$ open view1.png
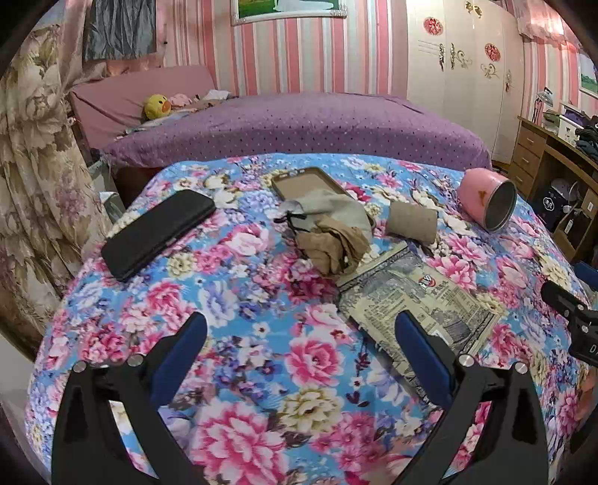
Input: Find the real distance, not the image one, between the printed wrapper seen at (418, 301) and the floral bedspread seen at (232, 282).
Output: Somewhere around 154mm.
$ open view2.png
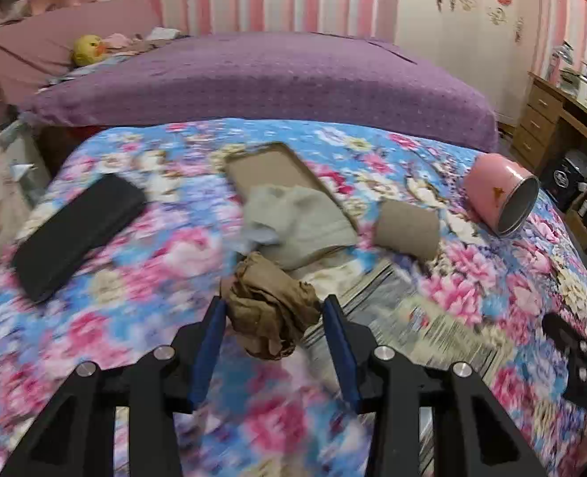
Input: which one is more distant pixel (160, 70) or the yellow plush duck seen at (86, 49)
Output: It's the yellow plush duck seen at (86, 49).
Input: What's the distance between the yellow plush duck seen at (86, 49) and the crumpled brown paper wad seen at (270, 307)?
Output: Just about 1874mm.
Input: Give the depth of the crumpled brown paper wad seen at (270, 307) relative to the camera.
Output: It's 121mm away.
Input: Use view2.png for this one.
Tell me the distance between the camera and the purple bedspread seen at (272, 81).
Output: 740mm, roughly.
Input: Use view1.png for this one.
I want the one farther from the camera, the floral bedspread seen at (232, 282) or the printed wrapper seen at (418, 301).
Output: The floral bedspread is farther.
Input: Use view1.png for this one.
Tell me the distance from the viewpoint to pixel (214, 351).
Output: Approximately 144mm.
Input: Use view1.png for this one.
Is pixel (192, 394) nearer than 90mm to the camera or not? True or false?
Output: false
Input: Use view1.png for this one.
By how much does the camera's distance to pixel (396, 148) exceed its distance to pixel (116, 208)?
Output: 264mm.
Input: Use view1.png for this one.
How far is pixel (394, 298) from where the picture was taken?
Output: Close to 164mm.
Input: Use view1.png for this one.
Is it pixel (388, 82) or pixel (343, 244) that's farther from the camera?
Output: Pixel (388, 82) is the more distant one.
